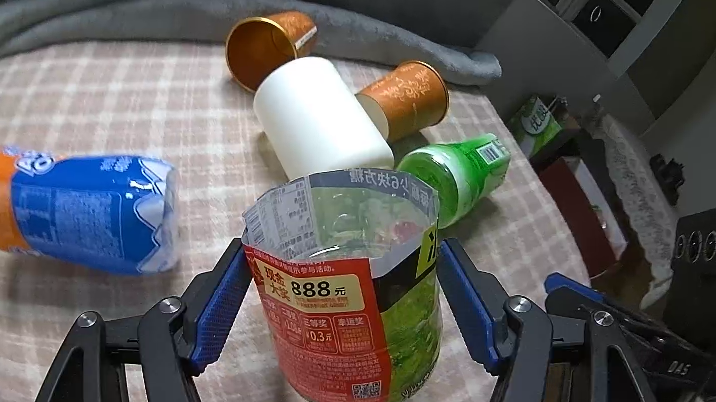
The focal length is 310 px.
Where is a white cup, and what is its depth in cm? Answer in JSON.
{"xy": [316, 127], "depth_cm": 18.8}
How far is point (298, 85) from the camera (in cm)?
19.9
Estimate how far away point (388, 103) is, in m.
0.25
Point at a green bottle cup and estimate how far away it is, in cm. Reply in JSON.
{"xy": [465, 170], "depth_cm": 21.8}
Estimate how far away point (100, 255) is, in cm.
10.8
